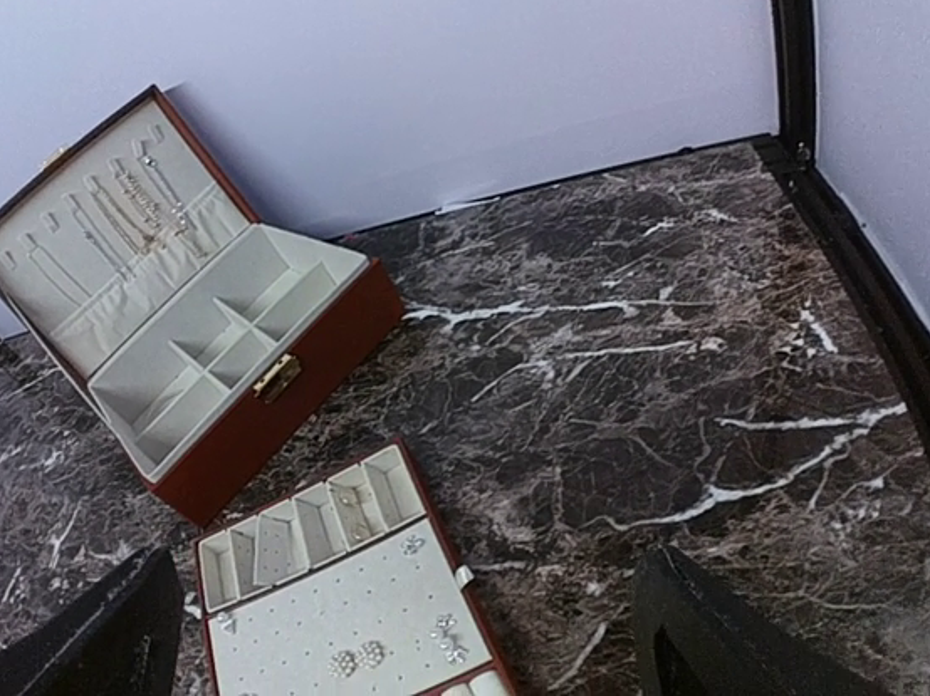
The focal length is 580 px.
Query: How far is the jewelry tray at pixel [343, 566] displaced sideways from the gripper fingers? No need to be exact.
Result: 34 millimeters left
Query: Tell me whether the jaws would still fall short of the jewelry tray at pixel [343, 566] once pushed 90 millimeters along their axis.
Result: Yep
